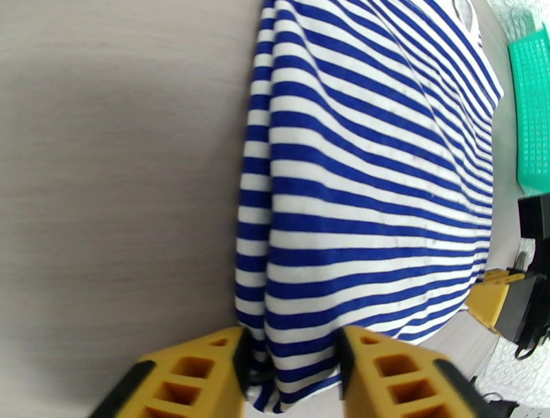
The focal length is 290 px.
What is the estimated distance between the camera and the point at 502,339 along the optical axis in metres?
0.564

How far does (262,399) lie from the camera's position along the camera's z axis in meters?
0.087

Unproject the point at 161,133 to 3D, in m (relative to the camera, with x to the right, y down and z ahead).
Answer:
(-0.034, -0.020, 0.074)

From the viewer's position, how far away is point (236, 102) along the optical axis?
8.6 centimetres

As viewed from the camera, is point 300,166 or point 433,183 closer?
point 300,166

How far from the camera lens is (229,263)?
0.295 feet

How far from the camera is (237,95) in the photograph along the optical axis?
86mm

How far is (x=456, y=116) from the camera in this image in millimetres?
151

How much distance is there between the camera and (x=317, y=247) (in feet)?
0.284

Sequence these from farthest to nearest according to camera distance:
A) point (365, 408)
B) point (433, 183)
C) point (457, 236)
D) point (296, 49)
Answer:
point (457, 236) → point (433, 183) → point (296, 49) → point (365, 408)

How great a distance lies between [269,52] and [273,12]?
19 millimetres

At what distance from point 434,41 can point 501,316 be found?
8.10 inches

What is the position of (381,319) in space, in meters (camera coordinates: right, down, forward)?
(0.043, 0.049, 0.114)

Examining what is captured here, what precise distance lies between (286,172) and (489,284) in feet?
0.676

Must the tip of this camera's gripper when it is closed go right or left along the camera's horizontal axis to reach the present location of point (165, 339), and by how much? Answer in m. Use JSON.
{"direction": "left", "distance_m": 0.040}

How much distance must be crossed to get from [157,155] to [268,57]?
46 millimetres

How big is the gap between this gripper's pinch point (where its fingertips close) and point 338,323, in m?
0.018

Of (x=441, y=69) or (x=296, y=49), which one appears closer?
(x=296, y=49)

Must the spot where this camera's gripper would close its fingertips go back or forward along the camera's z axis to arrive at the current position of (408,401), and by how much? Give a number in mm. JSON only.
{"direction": "back", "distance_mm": 32}

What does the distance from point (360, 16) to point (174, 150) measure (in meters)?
0.091

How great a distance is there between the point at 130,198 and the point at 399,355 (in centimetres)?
8.5

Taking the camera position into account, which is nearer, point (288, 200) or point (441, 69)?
point (288, 200)

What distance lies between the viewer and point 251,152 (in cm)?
8.5

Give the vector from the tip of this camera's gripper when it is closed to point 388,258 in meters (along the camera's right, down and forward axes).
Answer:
(0.042, -0.026, 0.025)

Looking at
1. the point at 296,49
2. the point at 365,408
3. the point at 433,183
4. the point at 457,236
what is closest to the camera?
the point at 365,408

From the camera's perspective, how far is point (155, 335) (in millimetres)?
76

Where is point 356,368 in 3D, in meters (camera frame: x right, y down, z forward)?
(0.019, 0.043, 0.066)
